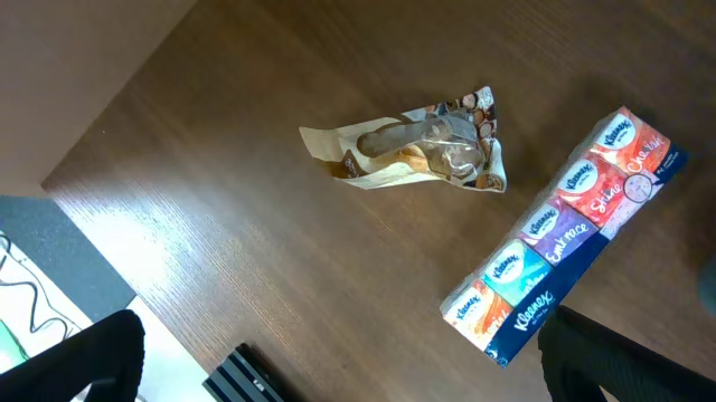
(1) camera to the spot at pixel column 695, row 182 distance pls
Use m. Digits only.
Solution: 0.379
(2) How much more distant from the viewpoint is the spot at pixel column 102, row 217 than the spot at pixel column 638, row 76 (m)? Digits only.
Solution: 0.081
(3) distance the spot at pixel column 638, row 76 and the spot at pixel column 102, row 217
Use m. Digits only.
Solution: 0.671
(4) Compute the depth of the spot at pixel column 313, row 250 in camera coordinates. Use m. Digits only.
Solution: 0.433
